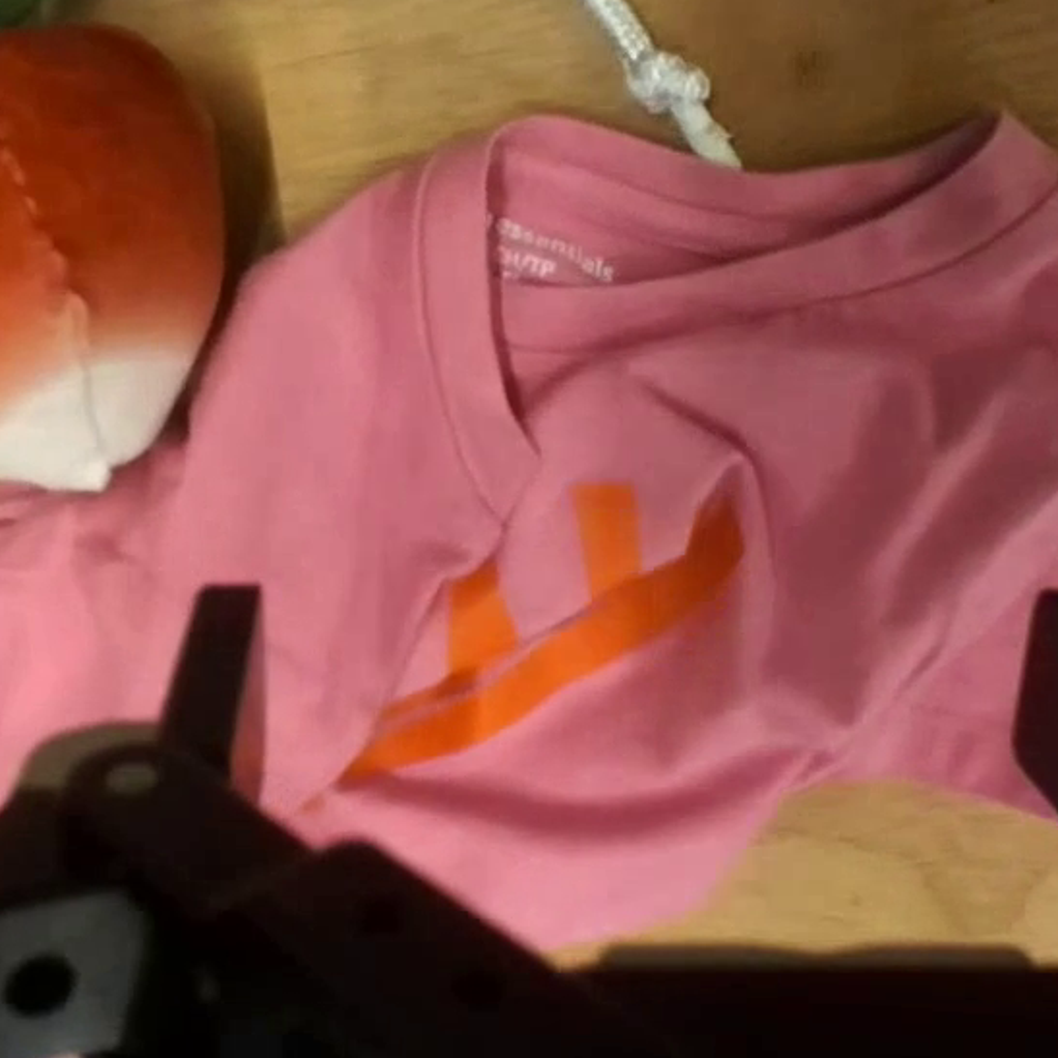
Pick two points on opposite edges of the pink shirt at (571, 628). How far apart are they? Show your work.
Physical size ≈ 15.5 cm
Edges: (437, 151), (654, 924)
Size in the image = sqrt((654 - 437)^2 + (924 - 151)^2) = 803 px
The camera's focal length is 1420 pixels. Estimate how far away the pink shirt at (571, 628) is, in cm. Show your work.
Depth = focal length * physical size / size in the image = 1420 * 15.5 / 803 = 27.4 cm
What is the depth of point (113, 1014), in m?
0.116
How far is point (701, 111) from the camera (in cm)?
24.6
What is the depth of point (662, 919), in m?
0.282
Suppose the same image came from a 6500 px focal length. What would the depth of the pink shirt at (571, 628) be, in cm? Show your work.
Depth = focal length * physical size / size in the image = 6500 * 15.5 / 803 = 125.5 cm
